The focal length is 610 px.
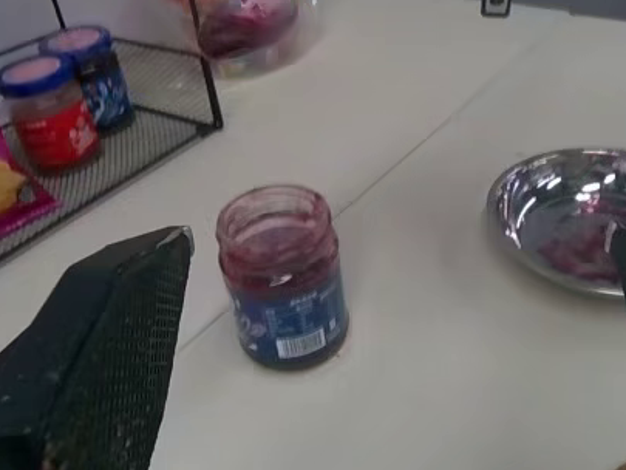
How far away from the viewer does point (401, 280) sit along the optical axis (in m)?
0.35

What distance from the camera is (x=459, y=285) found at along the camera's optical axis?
0.35 metres

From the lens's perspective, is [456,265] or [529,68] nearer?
[456,265]

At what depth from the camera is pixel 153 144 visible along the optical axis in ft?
1.71

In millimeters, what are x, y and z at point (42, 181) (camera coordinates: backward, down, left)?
(-489, -42, 211)

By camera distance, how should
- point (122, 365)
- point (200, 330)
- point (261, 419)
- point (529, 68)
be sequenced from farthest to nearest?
1. point (529, 68)
2. point (200, 330)
3. point (261, 419)
4. point (122, 365)

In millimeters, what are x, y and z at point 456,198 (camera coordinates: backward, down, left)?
(-411, -25, -98)

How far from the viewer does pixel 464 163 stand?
445 mm

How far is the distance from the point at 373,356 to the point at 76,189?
0.28 metres

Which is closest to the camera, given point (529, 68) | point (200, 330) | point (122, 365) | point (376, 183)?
point (122, 365)

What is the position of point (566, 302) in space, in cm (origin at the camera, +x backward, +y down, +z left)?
(-32.3, 3.6, -13.6)

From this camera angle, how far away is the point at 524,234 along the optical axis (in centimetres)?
35.9

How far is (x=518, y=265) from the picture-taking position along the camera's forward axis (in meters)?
0.35

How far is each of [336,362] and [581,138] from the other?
0.27m

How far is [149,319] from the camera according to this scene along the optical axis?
0.08 m

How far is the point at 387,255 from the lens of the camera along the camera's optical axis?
37.3 centimetres

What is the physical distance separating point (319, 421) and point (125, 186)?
0.873 feet

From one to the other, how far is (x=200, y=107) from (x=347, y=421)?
0.37 m

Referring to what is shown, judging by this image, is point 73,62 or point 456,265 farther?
point 73,62

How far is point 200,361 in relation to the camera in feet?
1.07

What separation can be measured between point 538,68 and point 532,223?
0.826 feet

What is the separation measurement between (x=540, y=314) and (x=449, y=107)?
0.25m

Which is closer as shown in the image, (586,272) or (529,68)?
(586,272)
